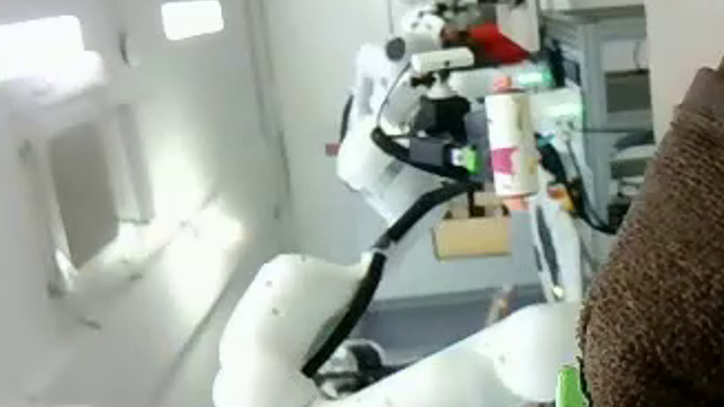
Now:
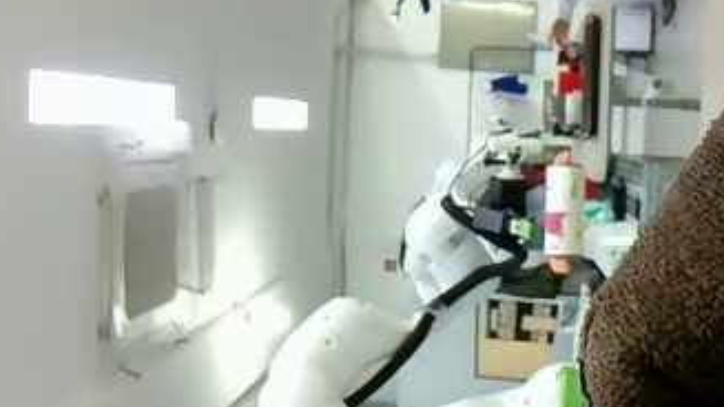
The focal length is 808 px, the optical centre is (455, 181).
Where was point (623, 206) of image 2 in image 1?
[561, 70]
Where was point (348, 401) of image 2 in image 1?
[309, 369]
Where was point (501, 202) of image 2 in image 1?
[437, 126]
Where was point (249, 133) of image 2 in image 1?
[163, 46]
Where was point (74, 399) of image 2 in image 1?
[37, 365]
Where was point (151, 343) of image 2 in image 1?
[104, 287]
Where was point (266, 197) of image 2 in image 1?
[193, 107]
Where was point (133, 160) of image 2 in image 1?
[49, 105]
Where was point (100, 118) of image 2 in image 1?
[6, 71]
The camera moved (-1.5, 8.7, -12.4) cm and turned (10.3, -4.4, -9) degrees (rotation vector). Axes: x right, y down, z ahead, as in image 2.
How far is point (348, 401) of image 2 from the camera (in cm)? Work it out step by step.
Match in image 1: (309, 369)
Lens distortion: small
Without the rotation = (309, 369) rotated by (-10.3, 4.4, 9) degrees = (325, 504)
Parallax in y = 504 − 401 = 103 px
Pixels from centre = 504 − 181 = 323 px
Depth = (focal length × move down − pixels from centre × move ahead) ÷ parallax = (808 × 8.7 − 323 × (-12.4)) ÷ 103 = (7029.6 − (-4005.2)) ÷ 103 = 11034.8 ÷ 103 = 107.1 cm
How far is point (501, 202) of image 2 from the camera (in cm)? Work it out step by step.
Match in image 1: (437, 126)
Lens distortion: small
Without the rotation = (437, 126) rotated by (-10.3, 4.4, 9) degrees = (496, 274)
Parallax in y = 274 − 202 = 72 px
Pixels from centre = 274 − 181 = 93 px
Depth = (focal length × move down − pixels from centre × move ahead) ÷ parallax = (808 × 8.7 − 93 × (-12.4)) ÷ 72 = (7029.6 − (-1153.2)) ÷ 72 = 8182.8 ÷ 72 = 113.7 cm
